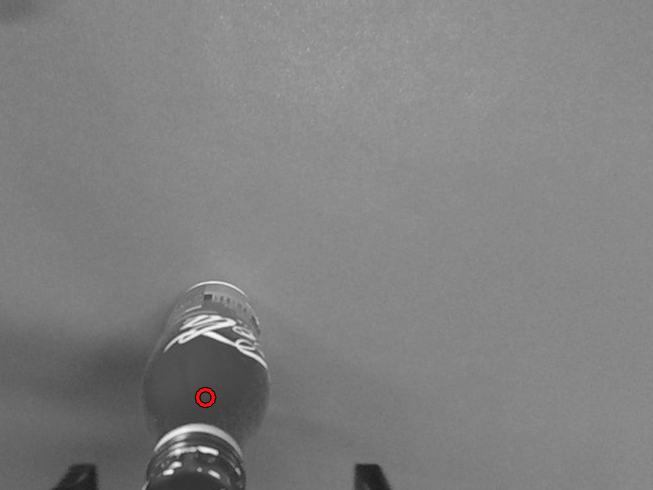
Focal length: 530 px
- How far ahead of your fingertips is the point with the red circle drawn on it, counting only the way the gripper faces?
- 1.0 centimeters
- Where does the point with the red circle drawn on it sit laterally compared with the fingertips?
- 0.5 centimeters to the left
